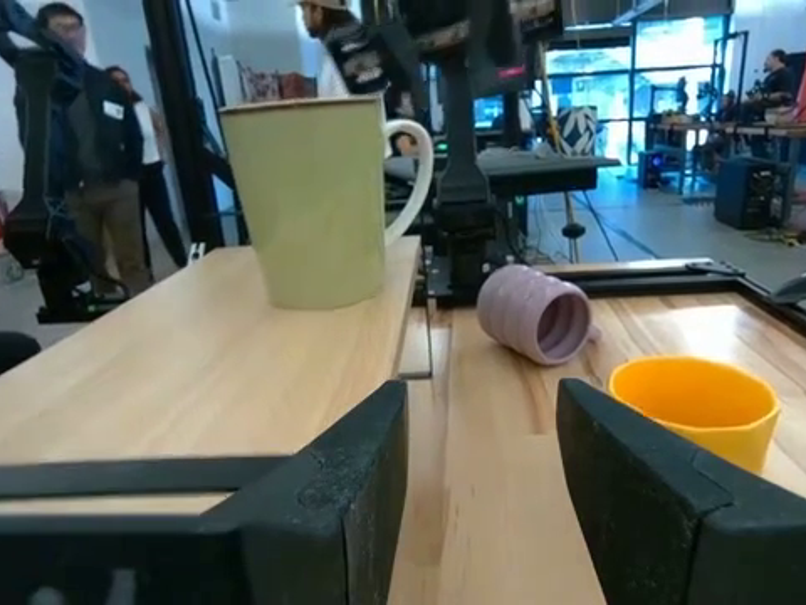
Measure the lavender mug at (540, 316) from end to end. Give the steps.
Real size: about 12.6 cm
Endpoints: (482, 287), (587, 340)
Size in pixels = sqrt((587 - 482)^2 + (340 - 287)^2) = 118 px
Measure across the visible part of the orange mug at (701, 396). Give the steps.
Real size: about 9.0 cm
Endpoints: (635, 361), (771, 434)
Size in pixels = sqrt((771 - 635)^2 + (434 - 361)^2) = 154 px
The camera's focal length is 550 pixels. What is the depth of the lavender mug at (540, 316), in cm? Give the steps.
Distance = focal length * real size / size in pixels = 550 * 12.6 / 118 = 58.7 cm
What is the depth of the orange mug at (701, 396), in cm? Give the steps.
Distance = focal length * real size / size in pixels = 550 * 9.0 / 154 = 32.1 cm
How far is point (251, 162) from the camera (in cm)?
28.3
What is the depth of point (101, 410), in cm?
22.3
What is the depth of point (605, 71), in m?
5.395
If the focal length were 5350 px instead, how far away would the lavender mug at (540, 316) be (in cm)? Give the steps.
Distance = focal length * real size / size in pixels = 5350 * 12.6 / 118 = 571.3 cm
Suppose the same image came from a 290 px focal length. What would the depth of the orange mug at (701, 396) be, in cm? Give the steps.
Distance = focal length * real size / size in pixels = 290 * 9.0 / 154 = 16.9 cm
